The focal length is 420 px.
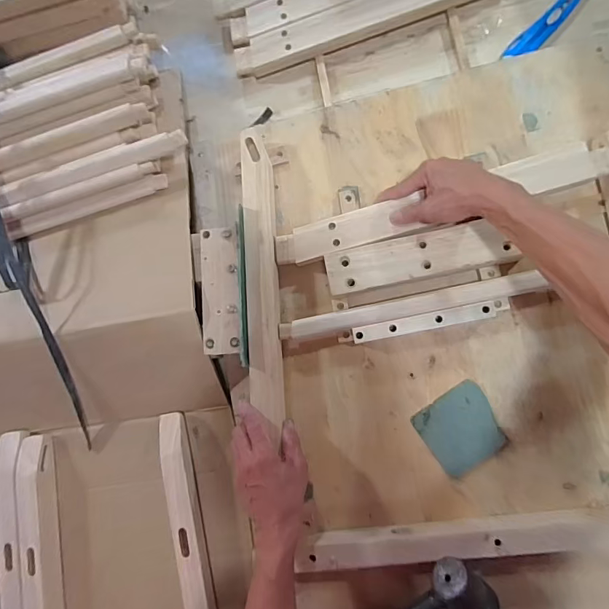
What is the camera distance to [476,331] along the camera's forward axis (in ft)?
1.82

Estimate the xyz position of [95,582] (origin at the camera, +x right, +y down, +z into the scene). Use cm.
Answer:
(-31.3, 41.7, 62.8)

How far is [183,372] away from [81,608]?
15.16 inches

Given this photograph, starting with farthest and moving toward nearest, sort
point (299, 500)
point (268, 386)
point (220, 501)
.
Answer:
point (220, 501), point (268, 386), point (299, 500)

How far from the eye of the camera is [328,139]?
61.4 cm

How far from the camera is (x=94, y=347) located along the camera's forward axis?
0.57m

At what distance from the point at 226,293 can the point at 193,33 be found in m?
0.48

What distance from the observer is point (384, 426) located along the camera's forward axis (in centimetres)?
56.3

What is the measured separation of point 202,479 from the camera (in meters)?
0.61

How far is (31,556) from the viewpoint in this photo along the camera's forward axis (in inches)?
23.28

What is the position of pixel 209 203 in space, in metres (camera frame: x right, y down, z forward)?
(-0.143, -0.152, 0.630)

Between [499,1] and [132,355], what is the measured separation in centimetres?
74.8

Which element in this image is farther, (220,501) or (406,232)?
(220,501)

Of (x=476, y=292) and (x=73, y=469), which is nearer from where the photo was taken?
(x=476, y=292)

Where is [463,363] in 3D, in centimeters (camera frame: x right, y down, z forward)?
(21.2, 7.8, 55.6)

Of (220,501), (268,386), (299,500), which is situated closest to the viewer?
(299,500)

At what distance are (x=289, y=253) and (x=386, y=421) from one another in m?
0.26

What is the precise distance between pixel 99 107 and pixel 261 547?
1.974 feet

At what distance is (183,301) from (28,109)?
0.35 metres

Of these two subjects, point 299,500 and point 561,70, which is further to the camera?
point 561,70

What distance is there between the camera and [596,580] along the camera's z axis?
1.652 ft

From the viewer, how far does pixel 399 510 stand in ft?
1.79

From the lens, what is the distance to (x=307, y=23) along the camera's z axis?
0.63 meters
